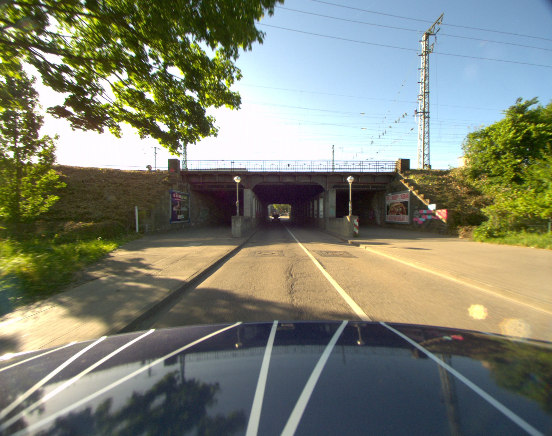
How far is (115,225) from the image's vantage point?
1137 cm

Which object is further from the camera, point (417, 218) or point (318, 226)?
point (318, 226)

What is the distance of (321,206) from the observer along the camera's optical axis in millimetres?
23159

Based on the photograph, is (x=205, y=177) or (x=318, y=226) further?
(x=318, y=226)

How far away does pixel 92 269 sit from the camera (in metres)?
5.98

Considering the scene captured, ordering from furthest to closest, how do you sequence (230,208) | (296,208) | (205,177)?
(296,208)
(230,208)
(205,177)

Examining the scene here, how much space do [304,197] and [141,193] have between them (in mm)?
23515

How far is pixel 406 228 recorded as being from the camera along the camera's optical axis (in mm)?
17843

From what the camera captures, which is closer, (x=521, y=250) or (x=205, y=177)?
(x=521, y=250)

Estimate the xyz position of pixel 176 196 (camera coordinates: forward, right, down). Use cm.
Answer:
(1786, -863, -183)

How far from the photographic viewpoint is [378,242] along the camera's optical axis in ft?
38.9

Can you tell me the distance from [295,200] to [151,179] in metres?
26.6

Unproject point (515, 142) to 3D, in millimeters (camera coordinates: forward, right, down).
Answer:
(14192, 16554, -5205)

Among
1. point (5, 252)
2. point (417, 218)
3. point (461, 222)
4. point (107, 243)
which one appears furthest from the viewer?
point (417, 218)

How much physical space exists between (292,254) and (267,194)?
22.9 meters

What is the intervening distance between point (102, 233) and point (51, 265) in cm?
661

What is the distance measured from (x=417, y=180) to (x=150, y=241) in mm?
20879

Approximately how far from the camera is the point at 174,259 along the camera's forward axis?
736 cm

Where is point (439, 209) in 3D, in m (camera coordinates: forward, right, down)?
(14.41, 11.45, -0.58)

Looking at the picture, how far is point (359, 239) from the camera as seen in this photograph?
1343cm

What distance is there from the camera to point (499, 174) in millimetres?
15181

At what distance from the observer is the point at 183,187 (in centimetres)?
1926

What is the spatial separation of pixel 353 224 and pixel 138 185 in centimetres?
1670
